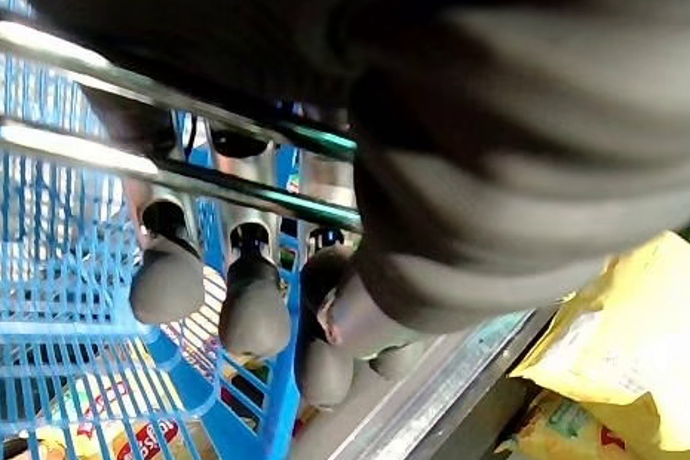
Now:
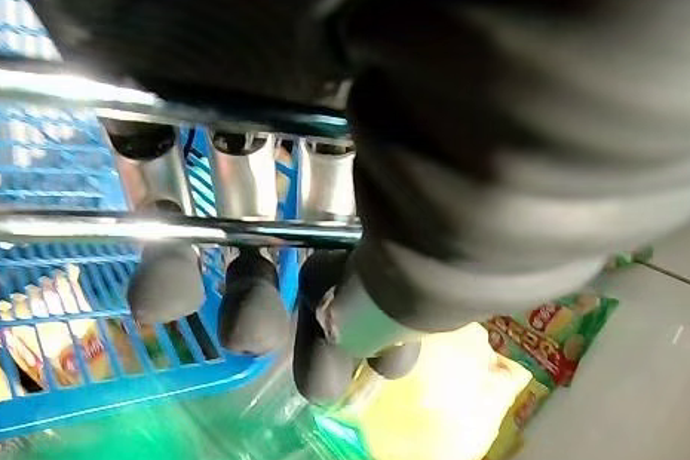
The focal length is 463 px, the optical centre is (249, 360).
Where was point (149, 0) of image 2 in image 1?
on the gripper
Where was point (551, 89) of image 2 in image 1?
on the gripper
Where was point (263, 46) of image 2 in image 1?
on the gripper
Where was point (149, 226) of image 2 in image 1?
moved
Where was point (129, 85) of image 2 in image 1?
moved
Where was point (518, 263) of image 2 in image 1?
on the gripper
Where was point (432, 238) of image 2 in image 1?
on the gripper
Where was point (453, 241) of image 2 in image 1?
on the gripper
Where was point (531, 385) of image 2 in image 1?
out of view
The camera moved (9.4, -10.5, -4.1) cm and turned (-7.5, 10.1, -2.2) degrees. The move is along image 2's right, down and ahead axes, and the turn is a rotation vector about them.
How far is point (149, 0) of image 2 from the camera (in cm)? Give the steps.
In image 1: it moves with the camera, so can't triangulate
Depth ≈ 6.5 cm
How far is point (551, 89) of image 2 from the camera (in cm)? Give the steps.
In image 1: it moves with the camera, so can't triangulate
Depth ≈ 4.5 cm
